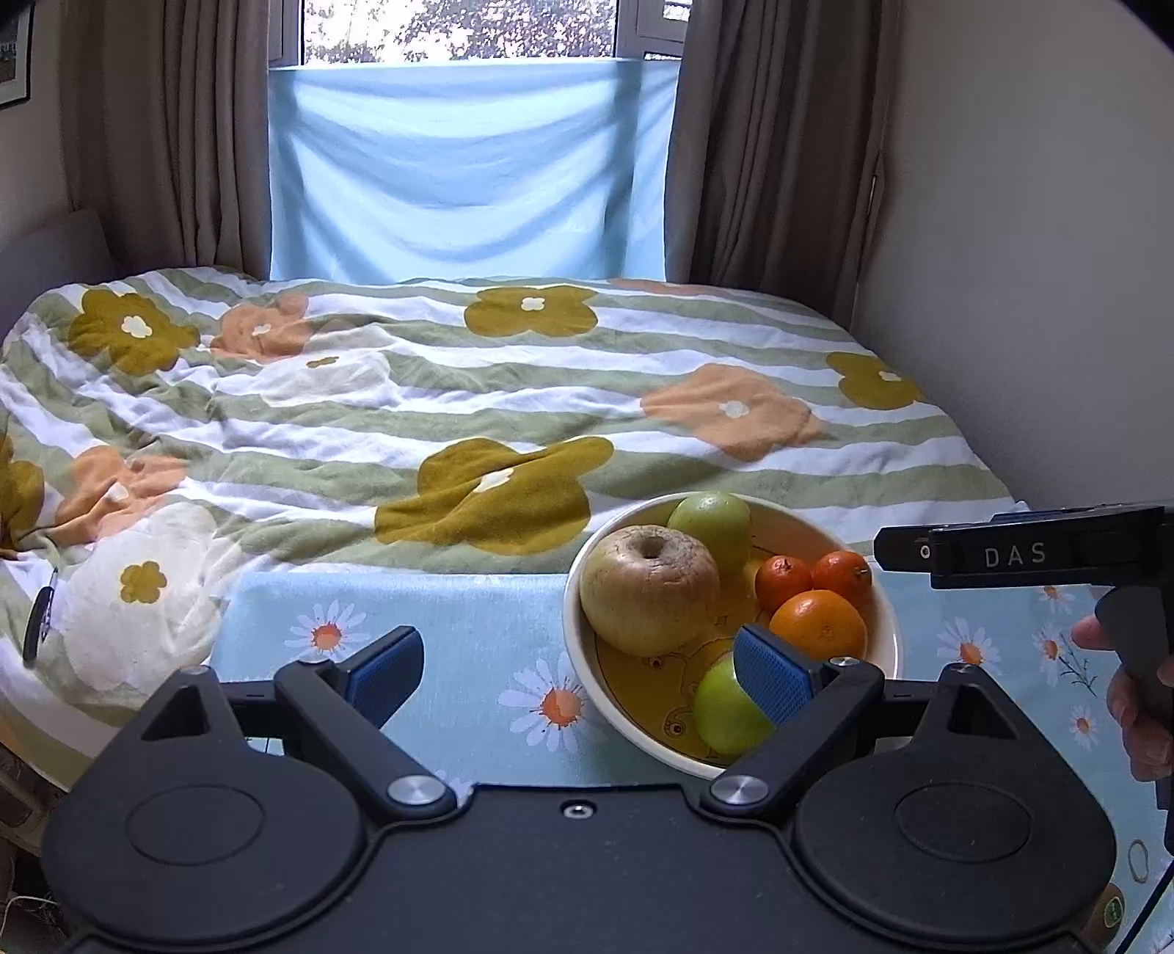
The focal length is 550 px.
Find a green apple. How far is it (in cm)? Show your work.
Pixel: (711, 518)
Edge pixels: (688, 497), (749, 552)
Apparent size = sqrt((749 - 688)^2 + (552 - 497)^2) = 82 px
Physical size: about 5.1 cm
Distance = focal length * physical size / apparent size = 550 * 5.1 / 82 = 34.2 cm
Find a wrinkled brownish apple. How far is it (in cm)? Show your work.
Pixel: (650, 584)
Edge pixels: (580, 576), (715, 606)
Apparent size = sqrt((715 - 580)^2 + (606 - 576)^2) = 138 px
Physical size: about 7.2 cm
Distance = focal length * physical size / apparent size = 550 * 7.2 / 138 = 28.7 cm
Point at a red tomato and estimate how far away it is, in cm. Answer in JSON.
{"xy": [780, 577], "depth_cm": 31.7}
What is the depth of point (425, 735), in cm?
26.3
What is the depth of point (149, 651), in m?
0.459
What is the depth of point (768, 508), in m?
0.358
